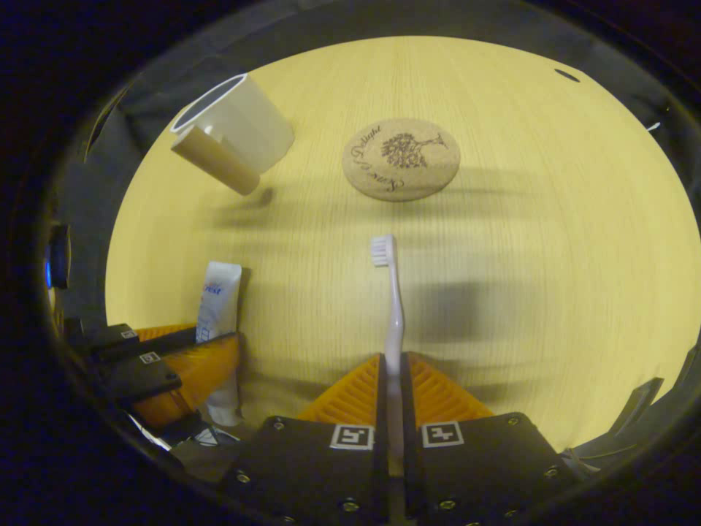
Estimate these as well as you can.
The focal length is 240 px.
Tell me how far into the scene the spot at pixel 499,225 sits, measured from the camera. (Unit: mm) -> 138 mm
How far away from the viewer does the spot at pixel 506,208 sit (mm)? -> 138 mm
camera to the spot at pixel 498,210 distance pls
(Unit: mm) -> 140 mm
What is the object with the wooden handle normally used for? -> Holding drinks
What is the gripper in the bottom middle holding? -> It is holding a white toothbrush.
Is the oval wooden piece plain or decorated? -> It is decorated with a tree design and lettering.
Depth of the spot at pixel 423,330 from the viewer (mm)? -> 140 mm
